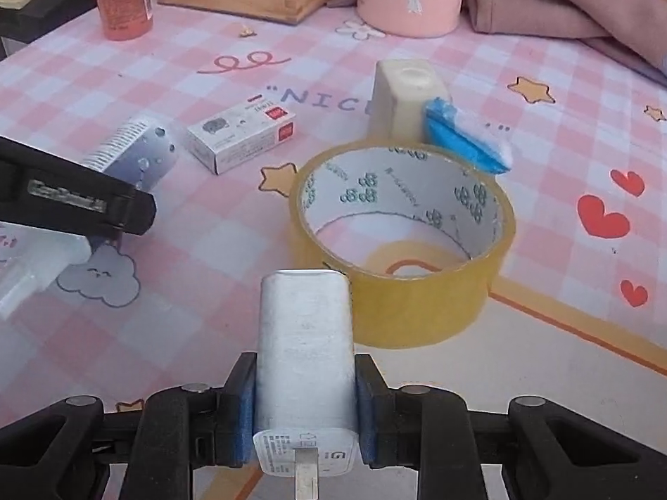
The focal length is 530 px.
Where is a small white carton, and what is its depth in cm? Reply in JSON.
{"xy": [243, 136], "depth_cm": 27.1}
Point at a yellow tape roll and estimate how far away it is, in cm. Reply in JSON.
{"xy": [401, 238], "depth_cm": 24.4}
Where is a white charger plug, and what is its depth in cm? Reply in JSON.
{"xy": [306, 358], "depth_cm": 11.8}
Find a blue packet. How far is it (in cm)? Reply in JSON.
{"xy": [464, 140], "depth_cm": 22.8}
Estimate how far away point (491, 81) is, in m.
0.342
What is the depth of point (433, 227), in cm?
24.9
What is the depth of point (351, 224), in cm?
25.0
